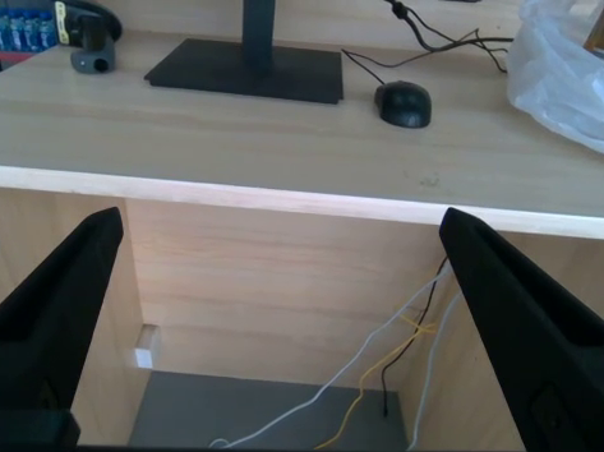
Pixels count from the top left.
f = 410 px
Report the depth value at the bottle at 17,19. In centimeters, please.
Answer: About 150.7 cm.
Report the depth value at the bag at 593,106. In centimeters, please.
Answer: About 36.9 cm.
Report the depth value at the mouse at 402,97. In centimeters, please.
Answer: About 41.0 cm.
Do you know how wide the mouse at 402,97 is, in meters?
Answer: Maybe 0.053 m.
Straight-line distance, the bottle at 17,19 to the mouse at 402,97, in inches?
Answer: Straight line: 64.7 in.
